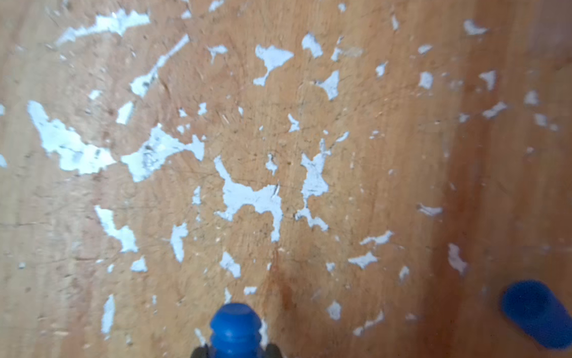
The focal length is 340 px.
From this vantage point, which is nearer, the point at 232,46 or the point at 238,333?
the point at 238,333

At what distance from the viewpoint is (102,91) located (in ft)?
0.404

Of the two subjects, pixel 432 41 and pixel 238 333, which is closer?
pixel 238 333

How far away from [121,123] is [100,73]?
0.020 m

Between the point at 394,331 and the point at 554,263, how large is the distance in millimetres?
65

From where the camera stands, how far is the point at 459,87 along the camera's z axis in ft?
0.455

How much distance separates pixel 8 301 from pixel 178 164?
0.088m

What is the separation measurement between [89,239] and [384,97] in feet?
0.415

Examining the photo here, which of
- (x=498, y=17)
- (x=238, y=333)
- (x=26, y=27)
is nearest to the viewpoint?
(x=238, y=333)

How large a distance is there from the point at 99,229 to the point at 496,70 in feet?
0.533

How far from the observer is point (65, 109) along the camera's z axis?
0.122 meters

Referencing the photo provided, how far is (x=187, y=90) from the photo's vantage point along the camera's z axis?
127 millimetres

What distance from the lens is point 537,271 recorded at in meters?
0.148

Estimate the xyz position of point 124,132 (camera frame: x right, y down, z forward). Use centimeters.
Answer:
(-6.4, -1.7, 12.5)

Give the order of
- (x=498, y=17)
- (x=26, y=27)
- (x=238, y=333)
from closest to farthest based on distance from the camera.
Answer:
(x=238, y=333), (x=26, y=27), (x=498, y=17)

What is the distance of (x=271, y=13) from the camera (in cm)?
12.8

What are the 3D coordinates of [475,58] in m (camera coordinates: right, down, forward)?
(0.069, -0.042, 0.138)

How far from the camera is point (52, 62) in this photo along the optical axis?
4.72 inches

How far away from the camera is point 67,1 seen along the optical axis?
11.9 cm

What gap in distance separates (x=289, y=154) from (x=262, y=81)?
28 millimetres

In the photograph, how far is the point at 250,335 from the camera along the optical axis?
0.286 feet

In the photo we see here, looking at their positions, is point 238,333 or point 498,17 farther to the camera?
point 498,17

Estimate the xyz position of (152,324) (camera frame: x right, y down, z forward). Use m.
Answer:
(-0.055, 0.055, 0.133)
